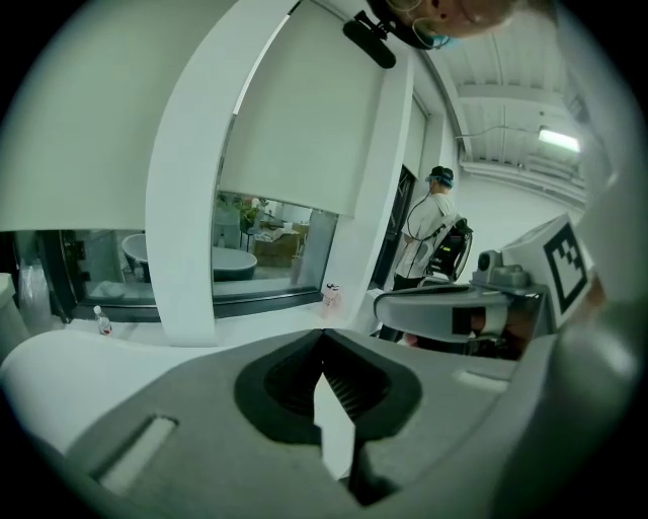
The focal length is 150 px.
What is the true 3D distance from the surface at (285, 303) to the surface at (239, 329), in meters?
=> ~0.376 m
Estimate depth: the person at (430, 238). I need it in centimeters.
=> ~91.1 cm
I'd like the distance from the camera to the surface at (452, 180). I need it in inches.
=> ~37.6 in
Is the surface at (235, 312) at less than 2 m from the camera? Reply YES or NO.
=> YES
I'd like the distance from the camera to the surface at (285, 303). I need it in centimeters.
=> ~106.8 cm
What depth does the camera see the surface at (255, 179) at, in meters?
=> ~0.573 m
